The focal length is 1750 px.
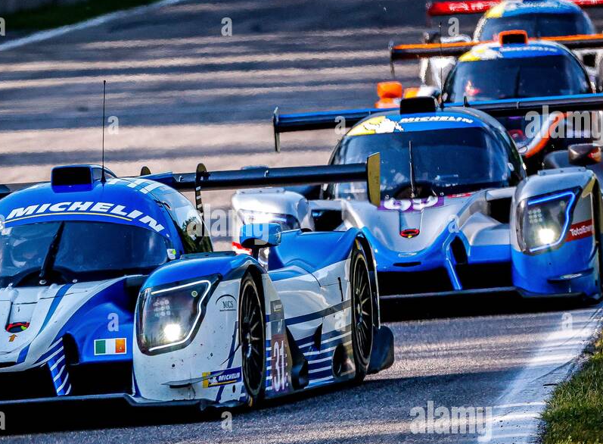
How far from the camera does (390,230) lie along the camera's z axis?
41.7 feet

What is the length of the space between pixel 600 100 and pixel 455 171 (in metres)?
1.92

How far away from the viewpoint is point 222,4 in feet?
118

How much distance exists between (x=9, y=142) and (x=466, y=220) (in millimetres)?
11639

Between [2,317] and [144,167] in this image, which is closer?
[2,317]

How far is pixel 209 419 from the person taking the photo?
8.87 metres

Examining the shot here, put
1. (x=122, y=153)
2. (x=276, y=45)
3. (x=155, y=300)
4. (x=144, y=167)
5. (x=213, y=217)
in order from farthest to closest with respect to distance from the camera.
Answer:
(x=276, y=45) → (x=122, y=153) → (x=213, y=217) → (x=144, y=167) → (x=155, y=300)

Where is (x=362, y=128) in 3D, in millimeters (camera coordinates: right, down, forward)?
(487, -753, 14147)

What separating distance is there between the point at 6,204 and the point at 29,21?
2296 cm

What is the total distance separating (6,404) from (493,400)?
2.81 meters

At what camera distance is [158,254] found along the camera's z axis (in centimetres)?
1004

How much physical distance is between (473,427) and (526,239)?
10.8ft

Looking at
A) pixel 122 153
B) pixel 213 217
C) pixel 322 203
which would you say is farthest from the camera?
pixel 122 153

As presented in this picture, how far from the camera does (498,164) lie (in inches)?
537

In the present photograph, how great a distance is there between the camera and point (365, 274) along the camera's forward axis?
1111 centimetres

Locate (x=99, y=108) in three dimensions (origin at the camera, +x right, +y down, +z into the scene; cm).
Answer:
(-298, -167, 2577)

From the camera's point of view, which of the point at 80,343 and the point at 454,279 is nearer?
the point at 80,343

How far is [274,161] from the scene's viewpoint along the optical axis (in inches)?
835

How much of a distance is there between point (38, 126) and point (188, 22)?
9.53 m

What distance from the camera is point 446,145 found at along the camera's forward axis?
1366 centimetres

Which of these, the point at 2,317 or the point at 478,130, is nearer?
the point at 2,317

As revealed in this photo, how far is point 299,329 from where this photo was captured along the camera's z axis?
10.1 metres

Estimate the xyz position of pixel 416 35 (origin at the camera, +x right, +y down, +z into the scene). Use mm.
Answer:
(2094, -3401, 32073)
